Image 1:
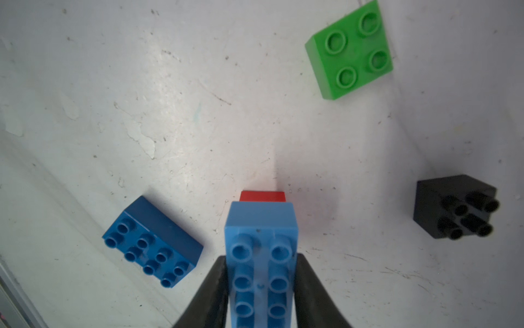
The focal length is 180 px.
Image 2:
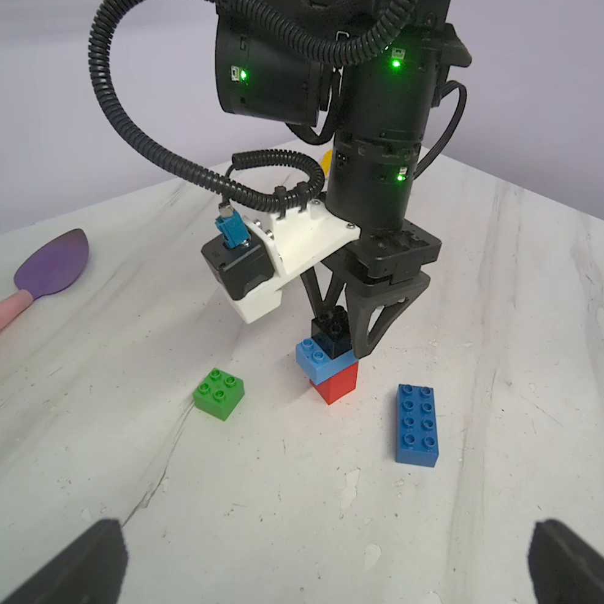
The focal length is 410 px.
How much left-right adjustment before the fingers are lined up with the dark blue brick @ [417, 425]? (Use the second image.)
Right 7.0 cm
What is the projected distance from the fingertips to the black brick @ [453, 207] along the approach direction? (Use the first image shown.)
2.5 cm
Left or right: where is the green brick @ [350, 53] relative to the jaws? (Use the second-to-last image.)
Right
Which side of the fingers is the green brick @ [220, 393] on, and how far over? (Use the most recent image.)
Left 10.3 cm
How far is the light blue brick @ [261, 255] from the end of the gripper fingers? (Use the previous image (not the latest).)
2.4 cm
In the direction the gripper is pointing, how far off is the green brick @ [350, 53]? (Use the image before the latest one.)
4.0 cm
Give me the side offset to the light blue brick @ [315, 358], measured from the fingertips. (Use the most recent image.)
Left 1.7 cm
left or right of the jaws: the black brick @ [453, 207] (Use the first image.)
Right
